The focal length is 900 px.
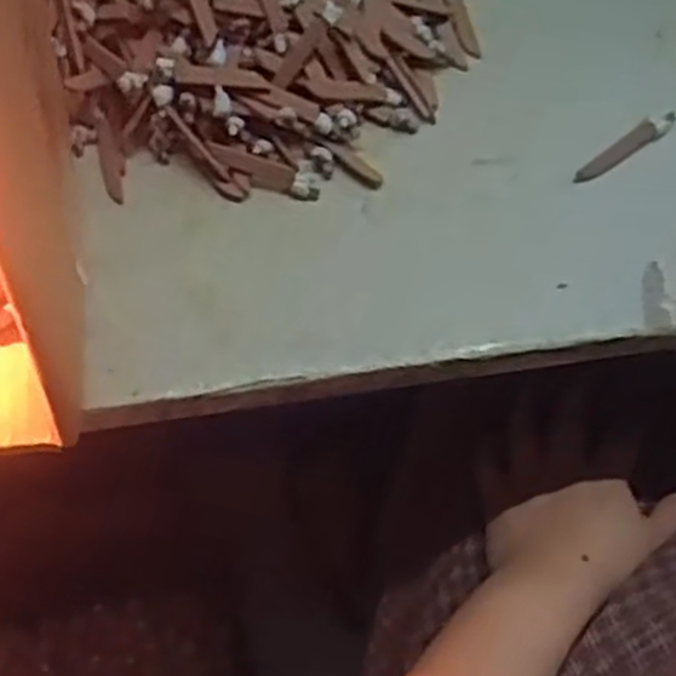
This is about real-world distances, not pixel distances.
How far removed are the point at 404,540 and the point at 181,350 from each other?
0.584m

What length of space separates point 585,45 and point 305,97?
6.08 inches

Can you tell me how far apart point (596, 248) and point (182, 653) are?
63.7 cm

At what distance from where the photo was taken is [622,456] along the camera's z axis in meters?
0.584

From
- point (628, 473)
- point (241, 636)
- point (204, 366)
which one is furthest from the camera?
point (241, 636)

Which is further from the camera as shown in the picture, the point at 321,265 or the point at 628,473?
the point at 628,473

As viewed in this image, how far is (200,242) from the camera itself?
444mm

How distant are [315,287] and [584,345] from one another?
125 mm

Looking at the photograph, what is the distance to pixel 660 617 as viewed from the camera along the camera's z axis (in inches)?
17.59

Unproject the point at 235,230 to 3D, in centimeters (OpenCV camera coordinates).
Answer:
(-5.1, -5.0, 44.8)

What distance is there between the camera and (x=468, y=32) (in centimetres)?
51.4

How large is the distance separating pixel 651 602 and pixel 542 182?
0.698 feet

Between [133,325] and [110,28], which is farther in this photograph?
[110,28]

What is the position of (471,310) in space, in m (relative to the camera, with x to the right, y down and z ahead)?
(0.059, -0.010, 0.440)

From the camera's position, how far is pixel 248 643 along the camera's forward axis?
0.918 metres

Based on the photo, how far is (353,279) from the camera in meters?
0.441

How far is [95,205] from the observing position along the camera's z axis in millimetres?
447

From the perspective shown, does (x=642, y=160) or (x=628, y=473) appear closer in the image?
(x=642, y=160)

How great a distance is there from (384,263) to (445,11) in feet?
0.480

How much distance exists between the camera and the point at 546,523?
0.499 metres

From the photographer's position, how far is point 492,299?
44.3cm

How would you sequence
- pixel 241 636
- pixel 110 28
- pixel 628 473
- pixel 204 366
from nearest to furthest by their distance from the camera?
1. pixel 204 366
2. pixel 110 28
3. pixel 628 473
4. pixel 241 636

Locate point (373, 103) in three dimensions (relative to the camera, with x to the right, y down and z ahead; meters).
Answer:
(0.014, -0.111, 0.477)
